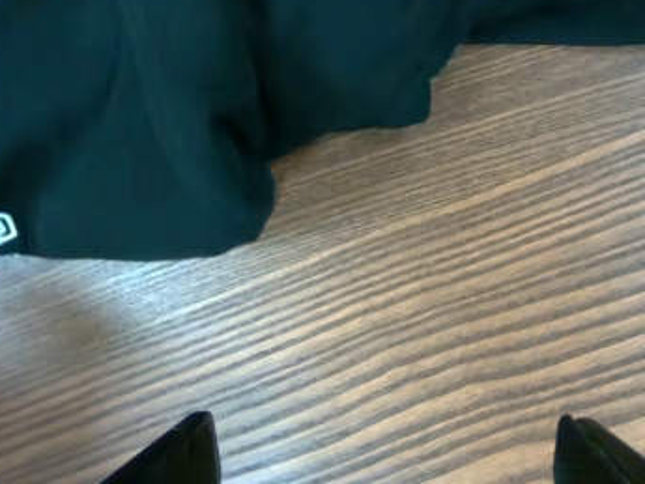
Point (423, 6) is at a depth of 7 inches.
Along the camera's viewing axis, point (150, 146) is 7 inches out.
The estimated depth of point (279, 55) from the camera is 8 inches.
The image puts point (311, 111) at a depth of 9 inches.
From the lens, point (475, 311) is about 9 inches away.
